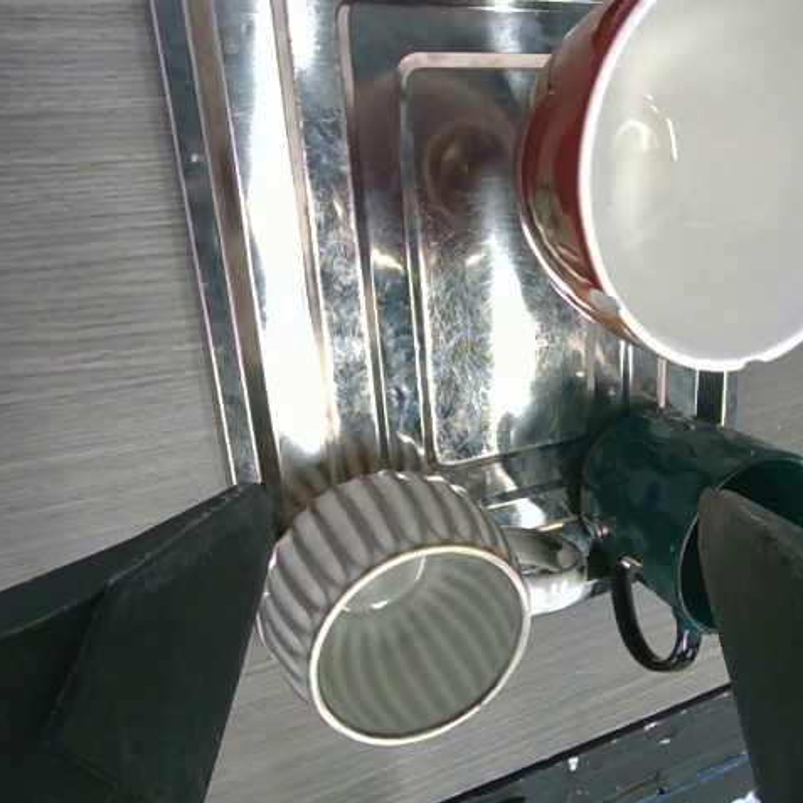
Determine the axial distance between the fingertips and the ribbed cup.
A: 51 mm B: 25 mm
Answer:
A
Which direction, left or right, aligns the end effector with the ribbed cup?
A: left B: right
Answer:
A
